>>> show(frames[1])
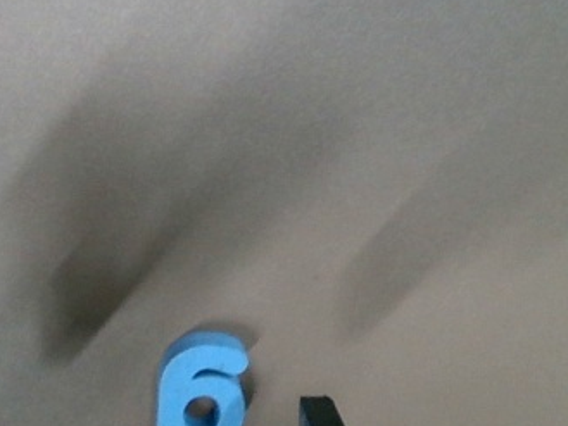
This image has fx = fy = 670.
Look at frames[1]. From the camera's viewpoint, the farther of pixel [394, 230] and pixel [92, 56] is pixel [394, 230].
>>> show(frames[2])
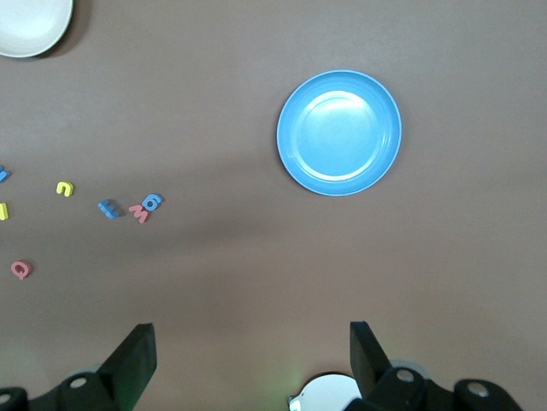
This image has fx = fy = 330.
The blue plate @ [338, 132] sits 54.4 centimetres from the camera.
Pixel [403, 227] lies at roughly 59.3 centimetres from the camera.
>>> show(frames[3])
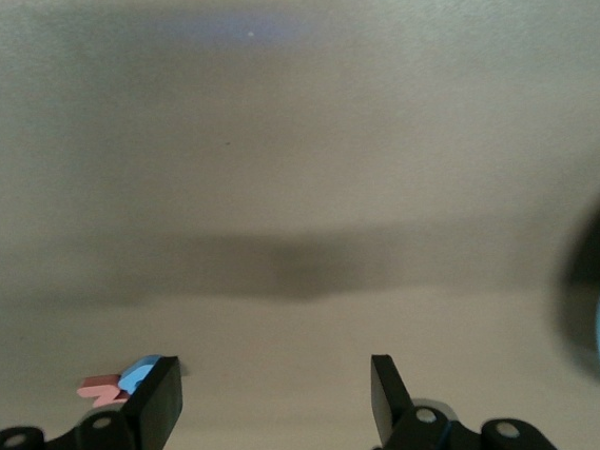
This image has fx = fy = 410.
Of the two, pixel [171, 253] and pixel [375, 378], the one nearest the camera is pixel [375, 378].
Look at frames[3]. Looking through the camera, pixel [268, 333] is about 23.3 centimetres away.
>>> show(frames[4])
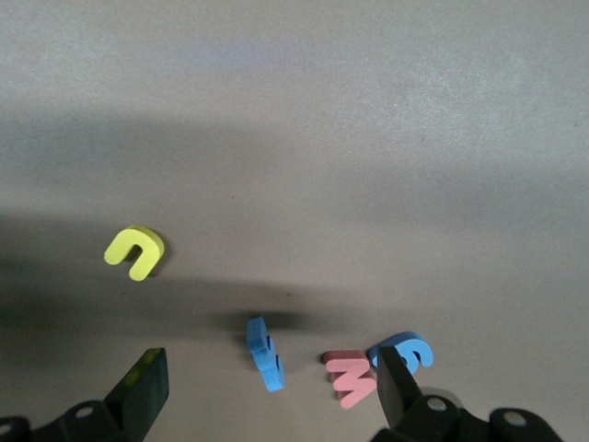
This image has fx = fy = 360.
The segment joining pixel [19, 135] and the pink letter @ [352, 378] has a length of 21.3 centimetres.
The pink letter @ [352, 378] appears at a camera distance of 20.5 centimetres.
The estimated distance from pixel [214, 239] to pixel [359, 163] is 8.4 centimetres.
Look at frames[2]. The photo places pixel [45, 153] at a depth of 57.2 centimetres.
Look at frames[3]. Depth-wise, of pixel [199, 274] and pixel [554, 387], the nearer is pixel [199, 274].
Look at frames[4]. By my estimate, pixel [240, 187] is 18.0 centimetres from the camera.
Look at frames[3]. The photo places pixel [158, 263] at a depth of 21.1 centimetres.
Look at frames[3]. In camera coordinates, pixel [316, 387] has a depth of 25.3 centimetres.
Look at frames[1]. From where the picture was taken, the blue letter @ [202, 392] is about 17.9 centimetres away.
